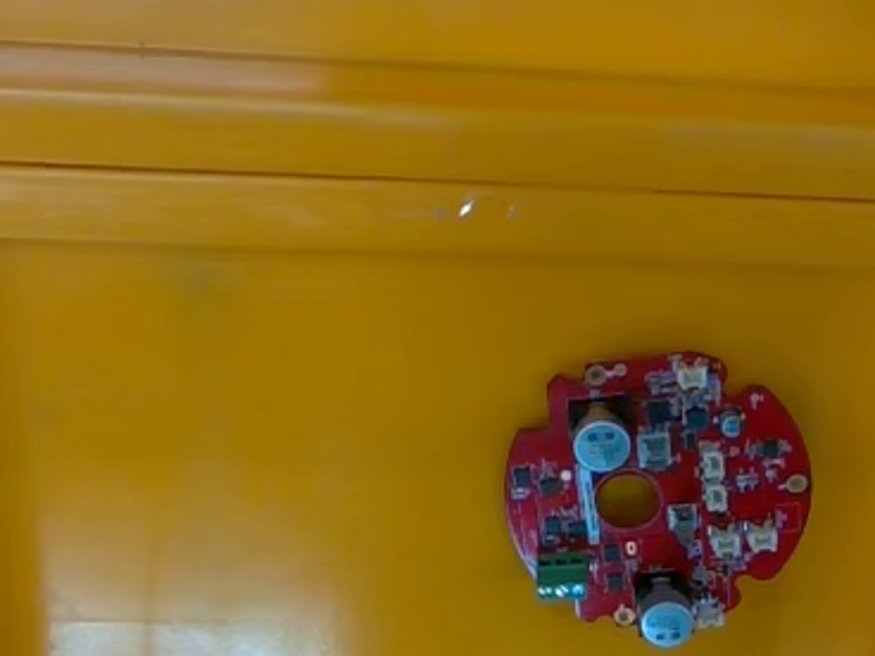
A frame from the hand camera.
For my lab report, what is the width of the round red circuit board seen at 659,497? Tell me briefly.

About 8.6 cm.

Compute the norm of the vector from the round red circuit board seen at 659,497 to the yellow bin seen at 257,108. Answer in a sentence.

They're about 16.7 cm apart.

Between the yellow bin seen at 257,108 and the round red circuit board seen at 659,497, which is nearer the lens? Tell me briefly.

the yellow bin

